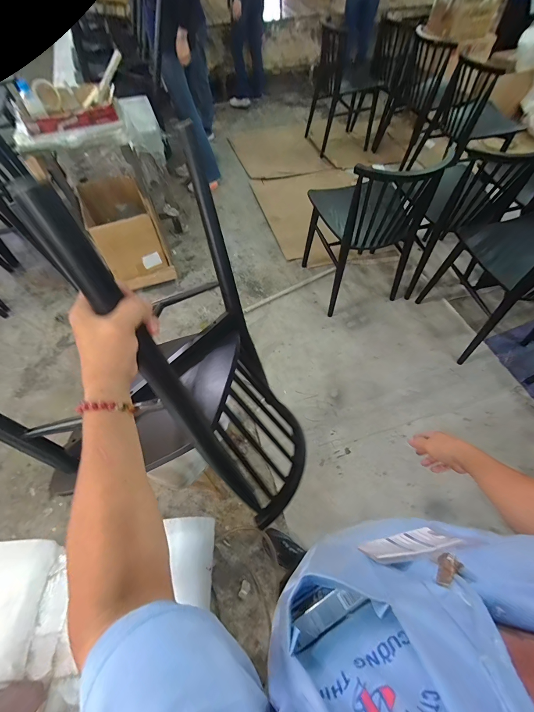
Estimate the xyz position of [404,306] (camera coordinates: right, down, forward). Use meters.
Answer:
(0.832, -0.300, 1.771)

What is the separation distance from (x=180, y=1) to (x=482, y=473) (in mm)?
2296

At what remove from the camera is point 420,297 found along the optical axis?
5.772 feet

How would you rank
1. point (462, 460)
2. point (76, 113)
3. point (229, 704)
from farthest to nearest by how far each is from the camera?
point (76, 113)
point (462, 460)
point (229, 704)

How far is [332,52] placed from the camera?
6.523 ft

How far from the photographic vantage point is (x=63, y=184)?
1.429m

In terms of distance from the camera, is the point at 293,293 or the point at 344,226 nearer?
the point at 344,226

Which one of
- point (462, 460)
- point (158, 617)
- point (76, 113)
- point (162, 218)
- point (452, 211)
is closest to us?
point (158, 617)

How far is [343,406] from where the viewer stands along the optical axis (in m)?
1.454

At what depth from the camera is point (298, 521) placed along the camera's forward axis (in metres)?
1.179

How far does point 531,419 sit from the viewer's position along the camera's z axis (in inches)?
53.31

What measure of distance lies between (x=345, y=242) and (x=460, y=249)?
542mm

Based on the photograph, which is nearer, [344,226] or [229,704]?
[229,704]

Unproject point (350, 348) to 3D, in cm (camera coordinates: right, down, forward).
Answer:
(46.1, -4.2, 161.1)

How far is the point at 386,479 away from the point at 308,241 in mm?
1384

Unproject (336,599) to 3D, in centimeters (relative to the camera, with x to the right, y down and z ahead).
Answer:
(5.8, 20.3, 24.4)

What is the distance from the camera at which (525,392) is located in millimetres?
1472

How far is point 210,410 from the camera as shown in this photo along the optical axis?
1.909ft

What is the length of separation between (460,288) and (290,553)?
1.701m

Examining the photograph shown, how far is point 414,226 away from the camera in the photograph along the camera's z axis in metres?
1.570

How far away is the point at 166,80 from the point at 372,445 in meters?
2.297

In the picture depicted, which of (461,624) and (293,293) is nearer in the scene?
(461,624)

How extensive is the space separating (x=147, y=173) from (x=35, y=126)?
71.9cm
